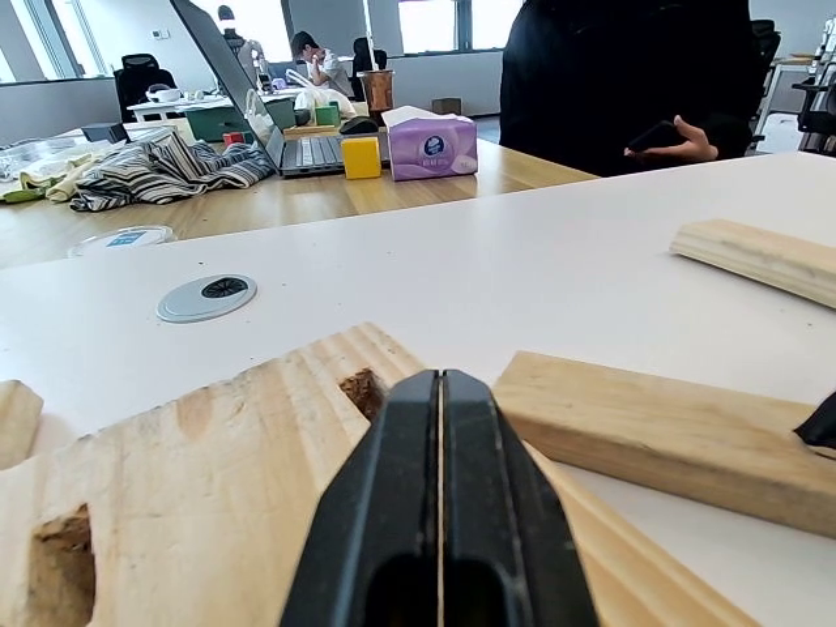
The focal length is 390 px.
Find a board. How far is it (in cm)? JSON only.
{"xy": [700, 443], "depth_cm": 12.4}
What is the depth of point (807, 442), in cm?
11.9
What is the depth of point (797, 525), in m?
0.118
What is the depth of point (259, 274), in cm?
28.3
